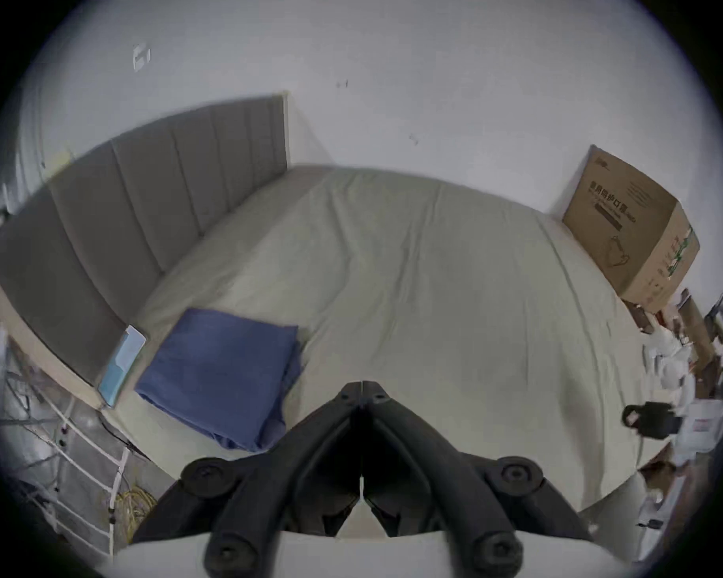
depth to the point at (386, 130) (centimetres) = 82.6
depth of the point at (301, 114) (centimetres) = 79.9
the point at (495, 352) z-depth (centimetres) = 33.0
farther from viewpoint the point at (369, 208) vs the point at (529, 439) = point at (369, 208)
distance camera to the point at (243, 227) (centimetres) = 56.0
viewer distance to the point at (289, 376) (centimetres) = 29.3
